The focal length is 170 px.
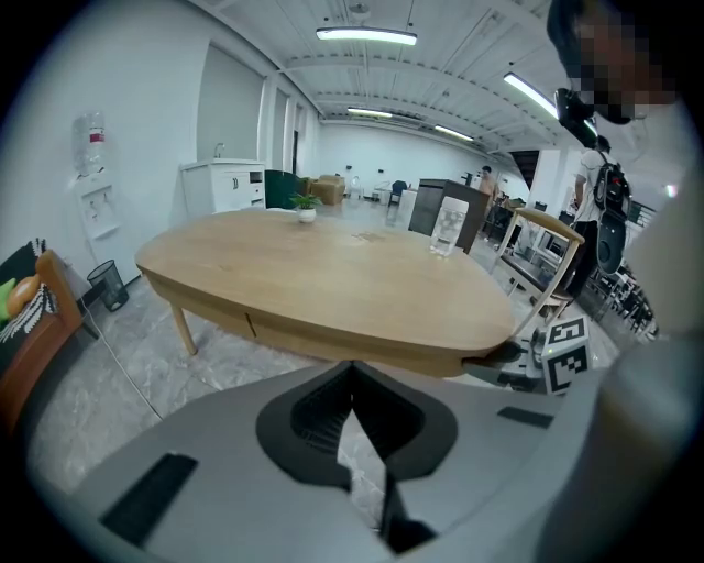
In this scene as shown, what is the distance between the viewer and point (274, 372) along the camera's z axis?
52.3cm

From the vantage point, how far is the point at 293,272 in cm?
25.6

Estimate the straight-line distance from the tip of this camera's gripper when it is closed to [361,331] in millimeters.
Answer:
63

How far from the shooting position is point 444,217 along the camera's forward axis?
1.218 feet

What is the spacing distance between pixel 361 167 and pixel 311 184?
6.451 feet

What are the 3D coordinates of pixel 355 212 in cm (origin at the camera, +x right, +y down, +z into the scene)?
(5.3, -136.2, 314.8)

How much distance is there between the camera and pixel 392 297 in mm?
232

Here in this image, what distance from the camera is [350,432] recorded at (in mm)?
402

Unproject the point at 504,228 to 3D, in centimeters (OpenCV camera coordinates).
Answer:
(424.6, -149.6, 358.4)

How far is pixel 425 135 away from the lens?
143.99 inches

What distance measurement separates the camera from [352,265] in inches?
11.76

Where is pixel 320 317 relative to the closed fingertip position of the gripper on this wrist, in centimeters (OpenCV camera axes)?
(-4.5, -1.2, 7.4)

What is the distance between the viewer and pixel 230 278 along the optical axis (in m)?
0.220

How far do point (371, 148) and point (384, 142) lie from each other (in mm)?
436

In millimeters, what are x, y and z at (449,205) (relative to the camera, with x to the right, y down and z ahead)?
(238, -189, 356)

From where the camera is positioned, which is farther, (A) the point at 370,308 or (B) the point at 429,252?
(B) the point at 429,252

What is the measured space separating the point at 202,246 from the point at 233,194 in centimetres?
178.8

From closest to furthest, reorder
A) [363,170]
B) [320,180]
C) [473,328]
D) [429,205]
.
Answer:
[473,328], [429,205], [320,180], [363,170]

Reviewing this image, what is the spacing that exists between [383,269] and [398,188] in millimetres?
4961

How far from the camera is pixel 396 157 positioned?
4.146 m

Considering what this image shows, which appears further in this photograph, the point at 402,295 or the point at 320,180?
the point at 320,180

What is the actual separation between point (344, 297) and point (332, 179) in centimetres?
440.7

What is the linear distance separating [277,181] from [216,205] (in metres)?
1.384

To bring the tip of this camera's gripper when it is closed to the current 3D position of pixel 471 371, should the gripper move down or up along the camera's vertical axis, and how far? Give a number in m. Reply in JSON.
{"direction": "down", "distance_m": 0.085}

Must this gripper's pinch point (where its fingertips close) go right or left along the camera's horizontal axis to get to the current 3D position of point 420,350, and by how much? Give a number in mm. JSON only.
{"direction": "right", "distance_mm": 67}

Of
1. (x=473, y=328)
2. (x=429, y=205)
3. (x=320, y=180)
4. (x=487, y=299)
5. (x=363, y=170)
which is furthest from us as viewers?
(x=363, y=170)
